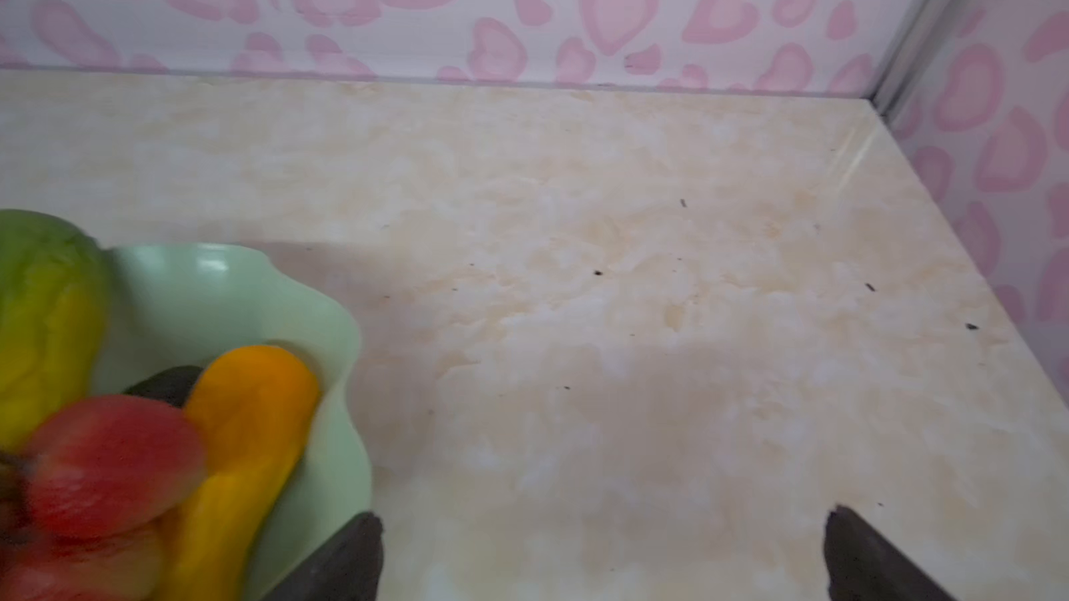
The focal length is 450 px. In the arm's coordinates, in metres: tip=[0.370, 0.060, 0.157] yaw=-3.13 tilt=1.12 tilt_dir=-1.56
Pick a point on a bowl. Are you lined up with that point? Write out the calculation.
Bowl: pixel (205, 299)
Where the gripper would land if lowered straight down: (594, 595)
Offset right in the picture ≈ -0.196 m
Offset up in the picture ≈ 0.113 m
Picture right, in the arm's axes = (cos(yaw), sin(yaw)) = (cos(-3.13), sin(-3.13)) = (-1.000, -0.012)
Picture up, in the arm's axes = (-sin(yaw), cos(yaw)) = (0.012, -1.000)
Move = offset right × picture right + offset up × picture up = -0.196 × (-1.000, -0.012) + 0.113 × (0.012, -1.000) = (0.197, -0.111) m
Goal = tip + move = (0.370, 0.060) + (0.197, -0.111) = (0.567, -0.051) m
Distance to move = √(0.197² + (-0.111)²) = 0.226 m
Lined up (within 0.02 m)? 0.226 ≥ 0.02, so no
